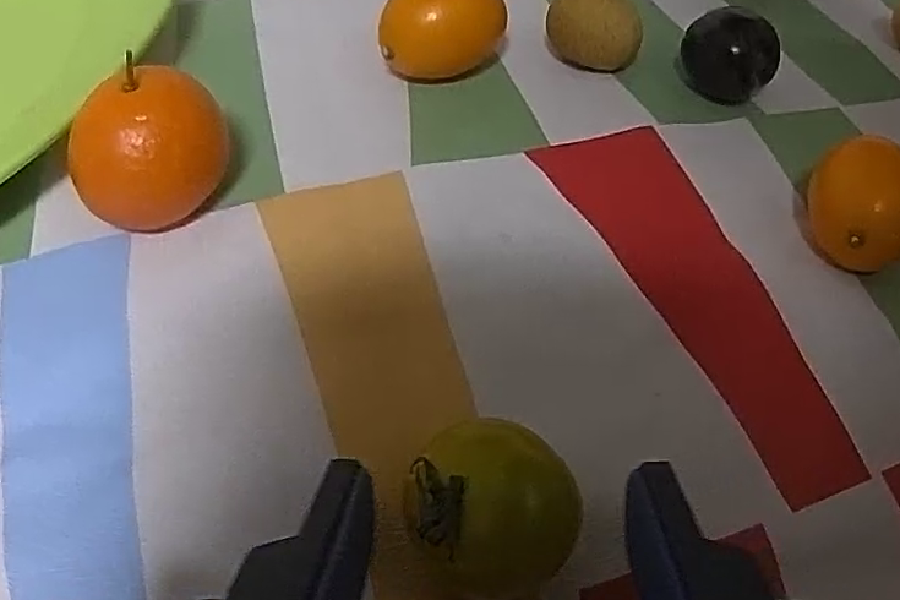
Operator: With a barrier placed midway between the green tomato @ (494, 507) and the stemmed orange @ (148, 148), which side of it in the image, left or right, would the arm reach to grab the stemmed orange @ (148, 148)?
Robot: left
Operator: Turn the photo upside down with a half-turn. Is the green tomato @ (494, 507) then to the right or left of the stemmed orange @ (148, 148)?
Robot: left
